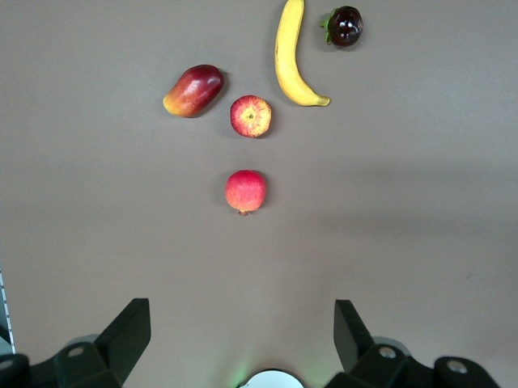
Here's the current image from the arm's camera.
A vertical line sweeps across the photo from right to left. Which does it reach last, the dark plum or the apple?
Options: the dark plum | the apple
the apple

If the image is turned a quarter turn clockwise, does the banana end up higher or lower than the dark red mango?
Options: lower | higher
lower

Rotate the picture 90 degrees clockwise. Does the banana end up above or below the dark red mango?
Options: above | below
below

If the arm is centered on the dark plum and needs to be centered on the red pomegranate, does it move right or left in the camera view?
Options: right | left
left

